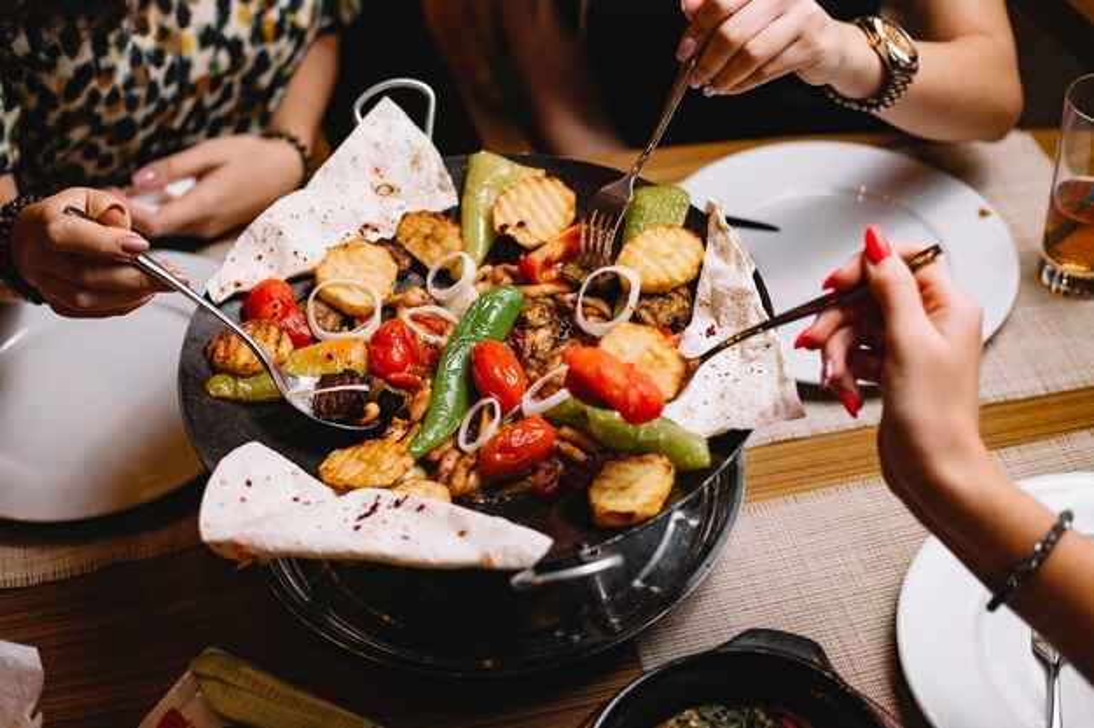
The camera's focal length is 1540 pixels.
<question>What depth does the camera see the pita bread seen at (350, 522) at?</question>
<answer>83.9 centimeters.</answer>
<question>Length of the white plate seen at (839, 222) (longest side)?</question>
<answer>25.7 centimeters.</answer>
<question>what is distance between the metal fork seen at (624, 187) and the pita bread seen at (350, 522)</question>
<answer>30.0 centimeters.</answer>
